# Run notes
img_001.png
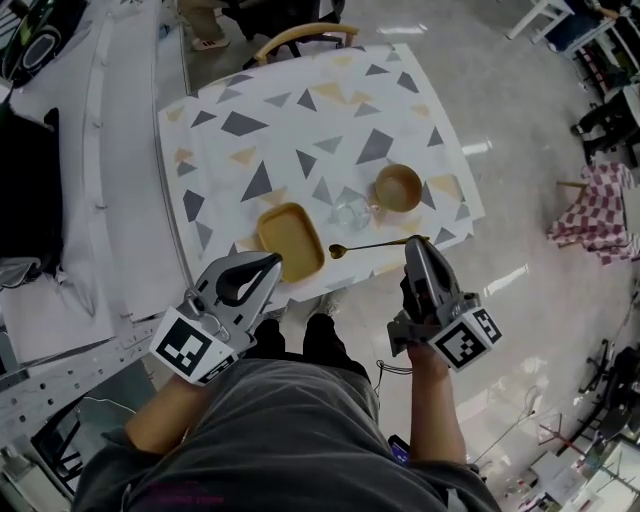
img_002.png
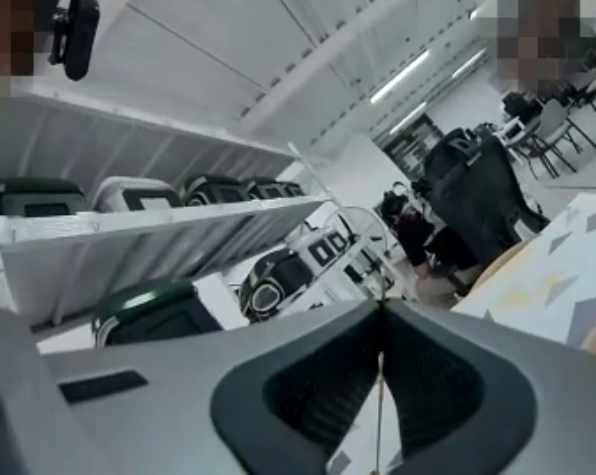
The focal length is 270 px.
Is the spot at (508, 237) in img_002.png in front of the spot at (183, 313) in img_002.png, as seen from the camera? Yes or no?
no
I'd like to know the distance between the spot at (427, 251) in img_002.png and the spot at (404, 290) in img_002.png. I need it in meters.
Somewhere around 0.4m.
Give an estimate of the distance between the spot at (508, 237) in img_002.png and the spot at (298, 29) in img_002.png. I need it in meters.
It comes to 2.5m.
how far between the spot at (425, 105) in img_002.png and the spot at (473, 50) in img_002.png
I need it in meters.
Straight line: 1.3m.
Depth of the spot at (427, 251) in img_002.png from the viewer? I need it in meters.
Close to 1.5m.
